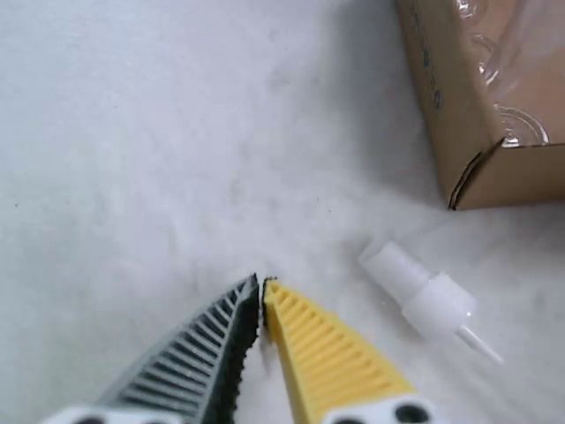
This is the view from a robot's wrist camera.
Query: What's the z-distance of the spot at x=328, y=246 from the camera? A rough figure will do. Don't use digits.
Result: seven inches
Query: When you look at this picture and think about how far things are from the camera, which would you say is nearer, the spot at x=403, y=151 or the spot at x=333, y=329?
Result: the spot at x=333, y=329
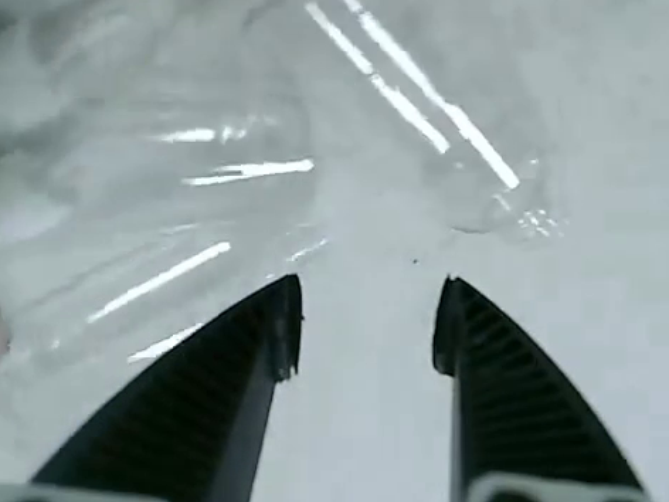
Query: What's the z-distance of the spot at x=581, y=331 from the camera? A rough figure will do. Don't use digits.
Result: eleven inches
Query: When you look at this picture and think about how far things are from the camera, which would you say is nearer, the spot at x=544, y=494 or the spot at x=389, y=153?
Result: the spot at x=544, y=494
